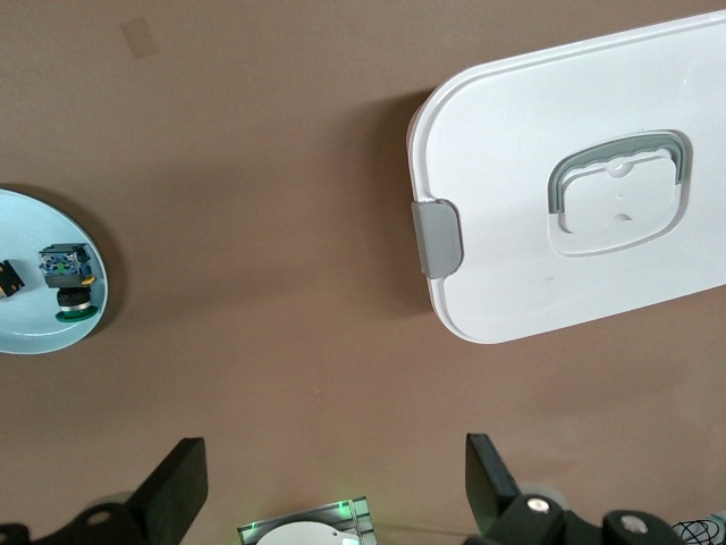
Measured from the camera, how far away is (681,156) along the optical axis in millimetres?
368

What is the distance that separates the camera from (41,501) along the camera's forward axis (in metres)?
0.612

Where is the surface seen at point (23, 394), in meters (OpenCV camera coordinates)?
(-0.422, 0.144, 0.536)

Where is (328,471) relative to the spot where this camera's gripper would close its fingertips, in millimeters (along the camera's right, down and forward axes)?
(-49, 238, 513)

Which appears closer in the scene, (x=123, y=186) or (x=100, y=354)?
(x=123, y=186)

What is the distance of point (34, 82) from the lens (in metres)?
0.397

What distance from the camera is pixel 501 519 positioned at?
10.1 cm

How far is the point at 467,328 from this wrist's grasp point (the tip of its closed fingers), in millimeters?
272

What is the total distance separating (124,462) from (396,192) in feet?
1.719

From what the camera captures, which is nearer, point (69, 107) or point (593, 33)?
point (69, 107)

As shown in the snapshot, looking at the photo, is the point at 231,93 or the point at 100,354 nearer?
the point at 231,93

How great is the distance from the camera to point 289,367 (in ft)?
1.905

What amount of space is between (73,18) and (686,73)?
19.93 inches

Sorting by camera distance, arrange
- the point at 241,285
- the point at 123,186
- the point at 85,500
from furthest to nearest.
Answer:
the point at 85,500 → the point at 241,285 → the point at 123,186

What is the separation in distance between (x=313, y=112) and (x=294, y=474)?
52.0 cm

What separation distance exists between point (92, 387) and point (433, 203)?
487 mm

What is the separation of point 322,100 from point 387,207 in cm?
13.4

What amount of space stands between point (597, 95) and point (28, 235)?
0.546 meters

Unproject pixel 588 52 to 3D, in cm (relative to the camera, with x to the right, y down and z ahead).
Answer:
(15.8, -16.0, 31.1)

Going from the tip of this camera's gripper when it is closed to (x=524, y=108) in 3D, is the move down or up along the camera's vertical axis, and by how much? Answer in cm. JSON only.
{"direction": "up", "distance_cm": 18.7}

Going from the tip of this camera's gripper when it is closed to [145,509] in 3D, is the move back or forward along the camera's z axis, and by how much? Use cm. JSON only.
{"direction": "back", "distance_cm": 5.1}

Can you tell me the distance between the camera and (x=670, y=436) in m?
0.779

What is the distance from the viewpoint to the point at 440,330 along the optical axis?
59.3cm

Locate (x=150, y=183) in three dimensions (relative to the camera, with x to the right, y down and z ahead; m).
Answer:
(-0.224, -0.097, 0.452)

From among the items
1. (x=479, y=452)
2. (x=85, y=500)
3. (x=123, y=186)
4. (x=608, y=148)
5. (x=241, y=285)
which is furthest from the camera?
(x=85, y=500)

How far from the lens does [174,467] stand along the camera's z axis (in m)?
0.127

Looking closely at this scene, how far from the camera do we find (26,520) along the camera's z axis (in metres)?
0.623
